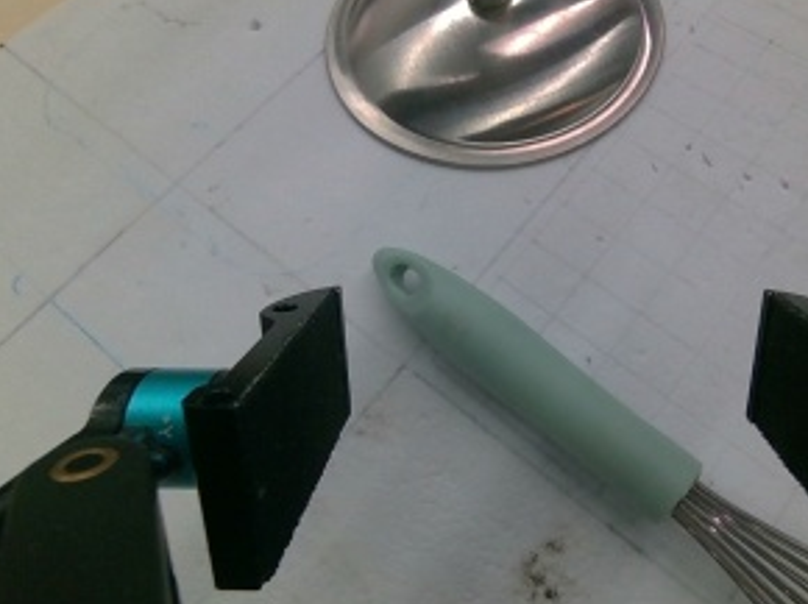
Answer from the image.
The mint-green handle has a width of 0.02 metres.
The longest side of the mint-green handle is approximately 0.13 metres.
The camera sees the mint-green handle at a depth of 0.19 metres.
